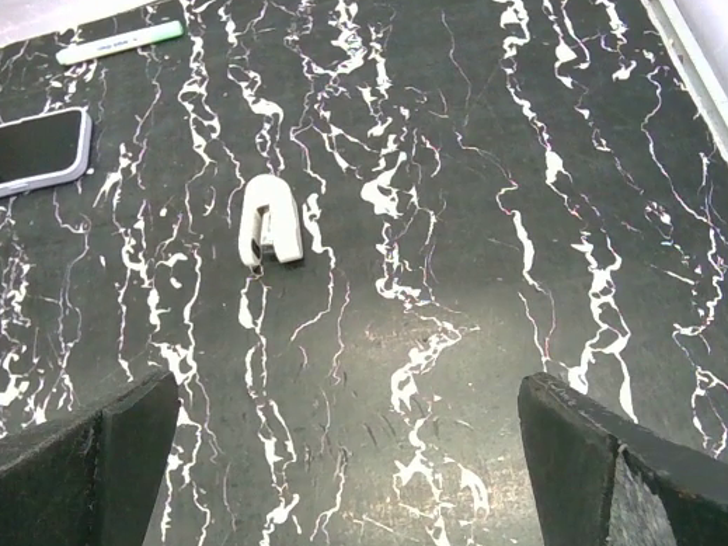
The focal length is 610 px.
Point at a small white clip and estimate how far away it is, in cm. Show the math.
Location: (270, 222)
Edge pixels: (242, 223), (299, 218)
Apparent size = √((299 − 242)² + (223 − 218)²) = 57 px
True size ≈ 4.0 cm
Depth = focal length × true size / apparent size = 610 × 4.0 / 57 = 42.8 cm
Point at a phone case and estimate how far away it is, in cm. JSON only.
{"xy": [46, 180], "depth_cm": 50.5}
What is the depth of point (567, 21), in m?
0.49
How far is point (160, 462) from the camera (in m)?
0.14
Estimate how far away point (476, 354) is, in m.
0.39
